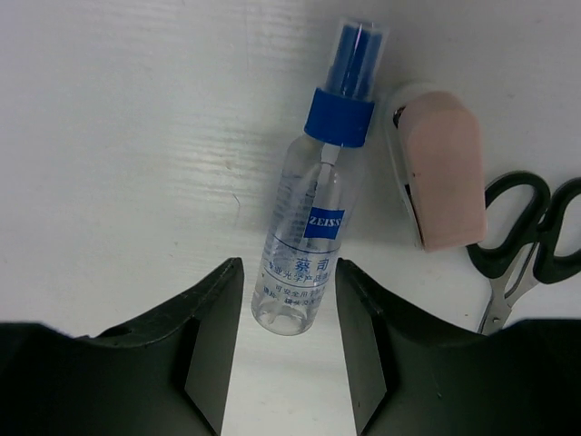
Approaching the scissors to sweep it apart from the spray bottle at 309,227: come at it from the right or left, in camera terms?
Answer:
Left.
Should a hand pushing the scissors toward the gripper rest on its left side, camera's view?
Answer:
No.
Turn the photo upside down with a half-turn. Is the spray bottle at 309,227 then to the right or left of the stapler?
Answer:
Right.
If you pull the stapler toward the centre of the photo, on which side of it are you, right or left?
Answer:
Left.
